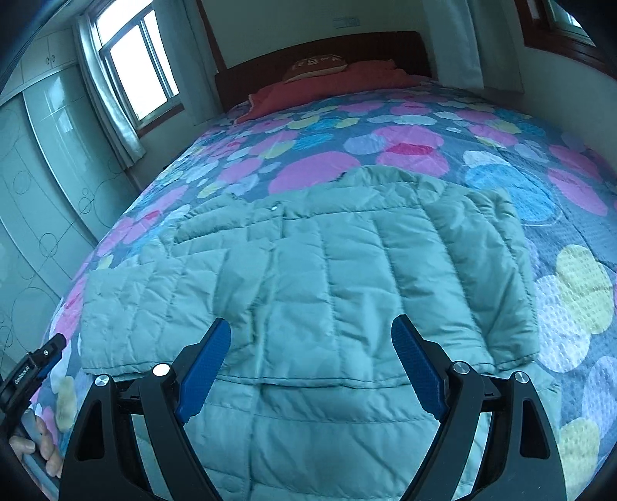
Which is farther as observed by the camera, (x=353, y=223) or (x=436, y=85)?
(x=436, y=85)

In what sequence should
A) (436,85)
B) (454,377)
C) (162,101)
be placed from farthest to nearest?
(162,101) → (436,85) → (454,377)

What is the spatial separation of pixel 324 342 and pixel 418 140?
0.395m

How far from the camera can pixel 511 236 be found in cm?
14.9

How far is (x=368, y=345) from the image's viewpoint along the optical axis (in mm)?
150

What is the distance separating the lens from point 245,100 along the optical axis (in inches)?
52.38

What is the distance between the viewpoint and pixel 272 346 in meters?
0.161

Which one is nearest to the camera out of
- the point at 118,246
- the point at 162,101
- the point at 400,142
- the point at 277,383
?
the point at 277,383

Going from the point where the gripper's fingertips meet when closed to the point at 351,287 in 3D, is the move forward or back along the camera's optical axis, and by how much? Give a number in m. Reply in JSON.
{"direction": "forward", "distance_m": 0.051}

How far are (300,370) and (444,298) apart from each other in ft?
0.380

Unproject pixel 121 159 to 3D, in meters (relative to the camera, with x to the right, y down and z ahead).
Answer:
(-1.834, -0.960, 1.569)

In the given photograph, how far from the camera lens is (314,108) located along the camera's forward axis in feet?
2.608

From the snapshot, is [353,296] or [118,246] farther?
[118,246]

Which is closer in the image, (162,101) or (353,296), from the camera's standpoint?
(353,296)

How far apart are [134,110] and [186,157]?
1.692 metres

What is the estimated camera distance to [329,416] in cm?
11.9

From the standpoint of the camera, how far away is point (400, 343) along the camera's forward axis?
0.313 ft

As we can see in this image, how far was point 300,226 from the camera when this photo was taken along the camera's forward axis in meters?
0.250

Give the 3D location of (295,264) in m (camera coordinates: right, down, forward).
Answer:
(-0.015, 0.005, 0.207)

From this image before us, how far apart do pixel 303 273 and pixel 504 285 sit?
0.542ft

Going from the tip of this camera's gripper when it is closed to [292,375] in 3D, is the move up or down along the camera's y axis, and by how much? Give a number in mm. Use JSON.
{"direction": "down", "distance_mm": 41}

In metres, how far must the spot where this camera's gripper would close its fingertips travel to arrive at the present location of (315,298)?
0.053

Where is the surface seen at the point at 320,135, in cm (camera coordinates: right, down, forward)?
(1.8, -29.0, 50.3)

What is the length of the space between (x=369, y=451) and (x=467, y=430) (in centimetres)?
8.5

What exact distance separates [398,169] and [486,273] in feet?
0.595

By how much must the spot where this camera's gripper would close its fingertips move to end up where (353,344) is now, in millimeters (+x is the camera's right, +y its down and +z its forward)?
(27, 22, 24)

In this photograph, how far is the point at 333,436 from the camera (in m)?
0.109
